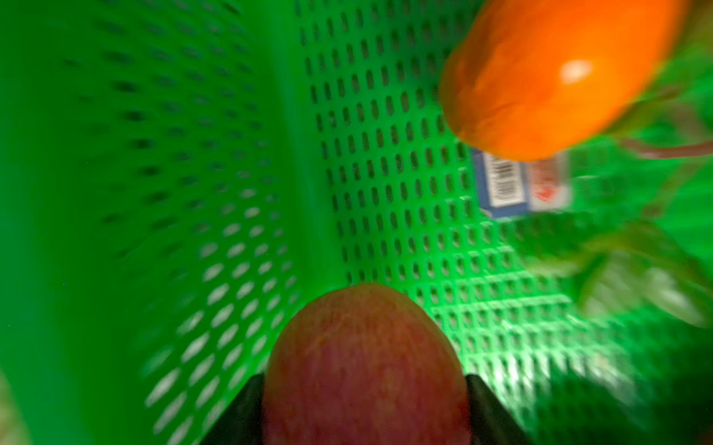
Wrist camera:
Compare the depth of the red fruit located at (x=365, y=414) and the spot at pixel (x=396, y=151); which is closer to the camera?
the red fruit located at (x=365, y=414)

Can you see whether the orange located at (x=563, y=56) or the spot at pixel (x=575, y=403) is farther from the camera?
the spot at pixel (x=575, y=403)

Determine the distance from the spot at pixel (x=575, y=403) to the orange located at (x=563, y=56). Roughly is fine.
0.15 metres

